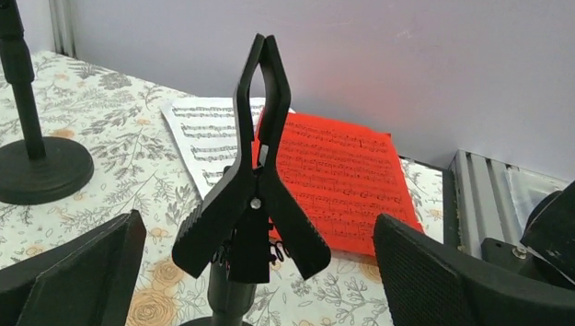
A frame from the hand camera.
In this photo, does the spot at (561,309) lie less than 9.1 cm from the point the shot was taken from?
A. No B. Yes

B

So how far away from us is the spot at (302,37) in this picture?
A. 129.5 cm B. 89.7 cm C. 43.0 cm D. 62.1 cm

D

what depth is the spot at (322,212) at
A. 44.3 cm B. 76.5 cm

A

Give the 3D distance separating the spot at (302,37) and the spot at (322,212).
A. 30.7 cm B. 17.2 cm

A

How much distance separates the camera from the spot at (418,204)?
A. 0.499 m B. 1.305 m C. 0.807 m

A

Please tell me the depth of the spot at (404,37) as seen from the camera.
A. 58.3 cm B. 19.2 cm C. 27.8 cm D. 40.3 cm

A

